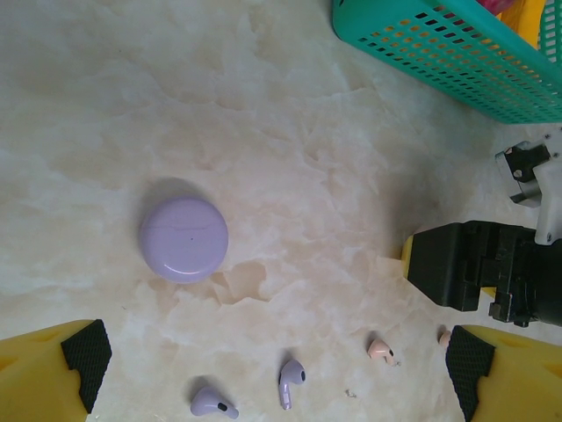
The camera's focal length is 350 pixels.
Question: Were the basket at x=421, y=44 exchanged with an item placed at the very middle of the picture, in which direction, left or right, would the item be carried?
Answer: right

Question: If the basket at x=421, y=44 were shoved to the left across the picture, would it head toward the edge or the middle?
Answer: the middle

